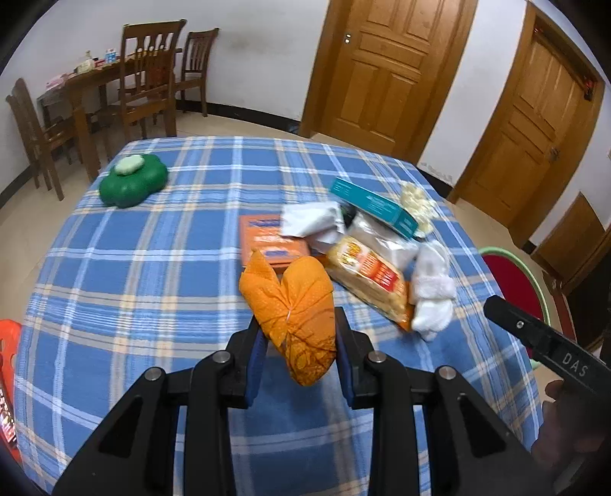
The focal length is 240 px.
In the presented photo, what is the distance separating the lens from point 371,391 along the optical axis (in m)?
0.06

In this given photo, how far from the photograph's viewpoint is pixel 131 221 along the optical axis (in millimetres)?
200

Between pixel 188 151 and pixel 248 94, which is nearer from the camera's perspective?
pixel 188 151

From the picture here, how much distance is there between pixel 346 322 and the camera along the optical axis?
0.329 feet

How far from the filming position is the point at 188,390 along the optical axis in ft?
0.20

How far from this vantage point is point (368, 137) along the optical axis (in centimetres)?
178.3

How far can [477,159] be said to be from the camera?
1.31 meters

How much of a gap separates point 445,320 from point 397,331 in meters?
0.04

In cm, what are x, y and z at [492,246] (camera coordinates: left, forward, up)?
(-145.8, 137.7, 4.8)

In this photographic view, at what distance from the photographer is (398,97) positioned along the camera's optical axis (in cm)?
144.8

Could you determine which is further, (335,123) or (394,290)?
(335,123)

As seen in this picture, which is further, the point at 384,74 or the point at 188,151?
the point at 384,74

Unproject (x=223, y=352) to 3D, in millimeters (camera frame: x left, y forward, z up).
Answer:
(29, 76, -36)

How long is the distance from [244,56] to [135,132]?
44.42 inches

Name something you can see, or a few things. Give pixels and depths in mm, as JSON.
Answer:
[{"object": "plaid tabletop", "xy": [152, 267], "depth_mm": 174}, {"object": "orange wrapper", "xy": [294, 305], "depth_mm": 99}]

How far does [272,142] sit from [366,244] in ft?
0.84

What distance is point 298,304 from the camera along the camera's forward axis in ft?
0.33

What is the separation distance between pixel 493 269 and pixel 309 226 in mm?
441
